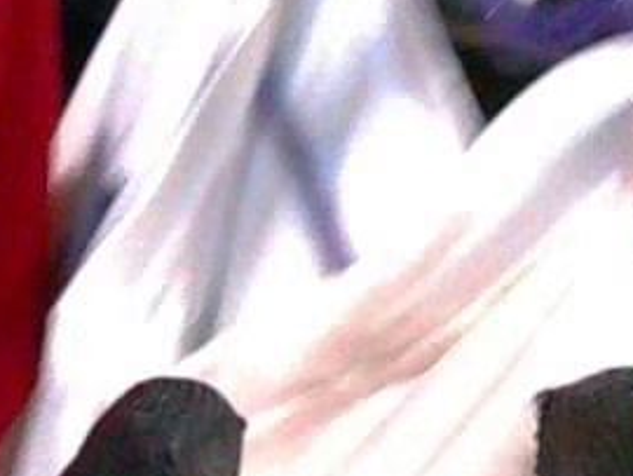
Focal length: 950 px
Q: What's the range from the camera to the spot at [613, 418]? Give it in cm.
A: 8.6
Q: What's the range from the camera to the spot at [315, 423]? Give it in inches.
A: 6.5
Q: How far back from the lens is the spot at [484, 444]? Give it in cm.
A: 13.4
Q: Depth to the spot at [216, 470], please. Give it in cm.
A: 9.2
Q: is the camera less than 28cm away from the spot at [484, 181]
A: yes
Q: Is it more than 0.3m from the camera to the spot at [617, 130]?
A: no
